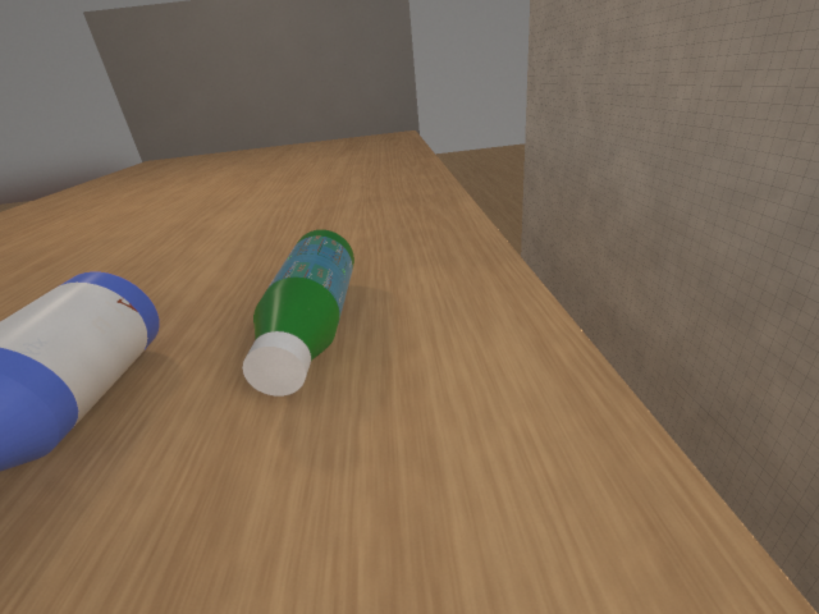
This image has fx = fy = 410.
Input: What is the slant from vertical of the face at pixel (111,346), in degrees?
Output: 4
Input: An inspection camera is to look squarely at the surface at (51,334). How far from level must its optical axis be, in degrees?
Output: 49
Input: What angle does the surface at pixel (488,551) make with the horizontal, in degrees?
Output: 0
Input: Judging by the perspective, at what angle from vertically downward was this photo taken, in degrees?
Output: 61
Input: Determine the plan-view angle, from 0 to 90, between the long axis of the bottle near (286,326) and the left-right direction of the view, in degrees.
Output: 89
